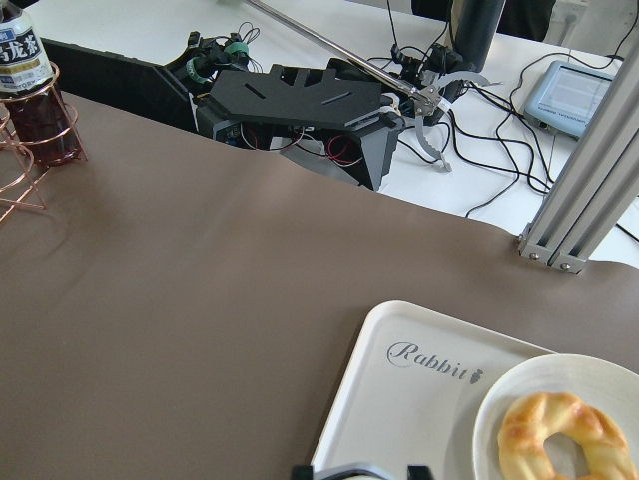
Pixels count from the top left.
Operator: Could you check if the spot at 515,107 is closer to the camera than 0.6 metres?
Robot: No.
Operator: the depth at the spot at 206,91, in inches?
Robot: Around 31.2 inches.
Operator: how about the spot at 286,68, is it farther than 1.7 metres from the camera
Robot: No.
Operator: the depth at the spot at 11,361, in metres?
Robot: Around 0.425 metres.
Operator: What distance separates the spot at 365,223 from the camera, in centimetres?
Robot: Around 53.8 centimetres.
